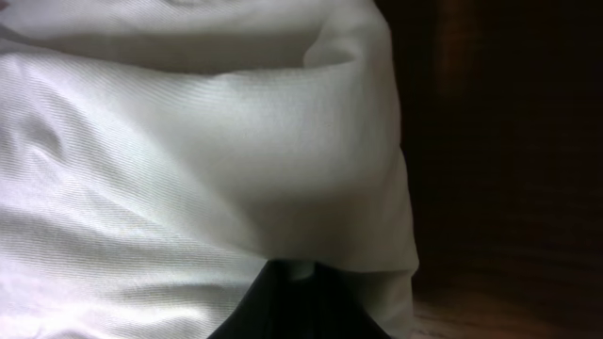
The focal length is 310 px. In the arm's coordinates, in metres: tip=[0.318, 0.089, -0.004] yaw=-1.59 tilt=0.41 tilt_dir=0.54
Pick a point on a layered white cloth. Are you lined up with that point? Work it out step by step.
Layered white cloth: at (202, 160)
Where the gripper would land: (298, 280)
Offset right in the image ~ -0.029 m
Offset up in the image ~ 0.037 m
Image right, in the arm's axes = (cos(yaw), sin(yaw)) = (cos(-1.59), sin(-1.59)) = (-0.019, -1.000)
Image up, in the arm's axes = (-sin(yaw), cos(yaw)) = (1.000, -0.019)
Move = offset right * image right + offset up * image up = -0.029 * (-0.019, -1.000) + 0.037 * (1.000, -0.019) = (0.038, 0.028) m
Target = tip + move = (0.318, 0.089) + (0.038, 0.028) = (0.356, 0.117) m
Distance to move = sqrt(0.038**2 + 0.028**2) = 0.047 m
Lined up (within 0.02 m)? 0.047 >= 0.02, so no
